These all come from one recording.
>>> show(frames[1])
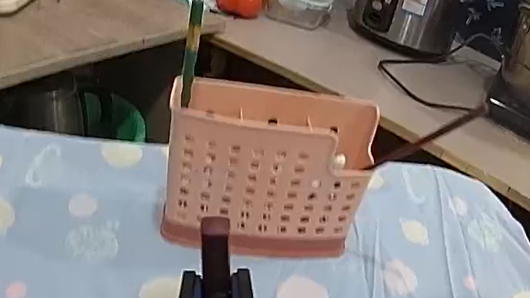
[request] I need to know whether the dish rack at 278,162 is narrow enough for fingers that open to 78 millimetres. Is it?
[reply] no
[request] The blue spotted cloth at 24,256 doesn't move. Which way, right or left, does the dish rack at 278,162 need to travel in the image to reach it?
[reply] left
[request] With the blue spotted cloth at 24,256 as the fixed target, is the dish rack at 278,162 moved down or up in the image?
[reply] down
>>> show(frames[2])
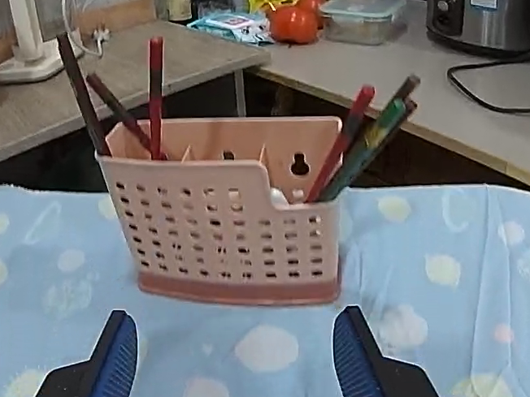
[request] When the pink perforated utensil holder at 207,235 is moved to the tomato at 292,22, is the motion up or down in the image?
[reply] up
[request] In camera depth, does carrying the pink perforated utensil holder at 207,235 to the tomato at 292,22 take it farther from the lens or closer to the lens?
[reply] farther
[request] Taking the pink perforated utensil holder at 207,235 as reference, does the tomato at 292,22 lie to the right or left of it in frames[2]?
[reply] right
